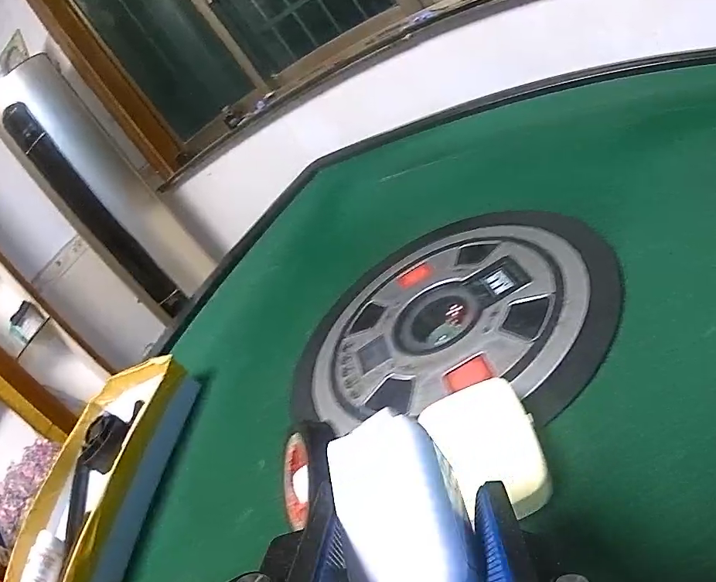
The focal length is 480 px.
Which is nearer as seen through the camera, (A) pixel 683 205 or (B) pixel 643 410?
(B) pixel 643 410

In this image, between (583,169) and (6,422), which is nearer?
(583,169)

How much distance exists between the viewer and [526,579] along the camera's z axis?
0.069 meters

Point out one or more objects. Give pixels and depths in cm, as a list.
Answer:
- white rounded block (403, 519): 9.3 cm

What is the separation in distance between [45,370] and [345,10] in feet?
6.400

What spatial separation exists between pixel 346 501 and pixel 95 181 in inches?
81.42

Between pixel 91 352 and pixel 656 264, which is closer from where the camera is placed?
pixel 656 264

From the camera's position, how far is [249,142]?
1.767m

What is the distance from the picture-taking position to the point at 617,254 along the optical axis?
254mm

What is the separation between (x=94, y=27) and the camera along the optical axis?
1793mm

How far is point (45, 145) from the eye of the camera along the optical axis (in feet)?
5.255

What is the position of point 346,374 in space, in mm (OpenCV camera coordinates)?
(-8, 54, 310)

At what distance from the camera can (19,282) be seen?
67.89 inches

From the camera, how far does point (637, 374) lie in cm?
18.7

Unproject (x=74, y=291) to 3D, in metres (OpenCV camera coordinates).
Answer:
(-1.372, -0.057, 2.012)

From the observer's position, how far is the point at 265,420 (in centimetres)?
32.5

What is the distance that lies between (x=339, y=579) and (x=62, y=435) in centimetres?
224.7

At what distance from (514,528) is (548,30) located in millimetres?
1294
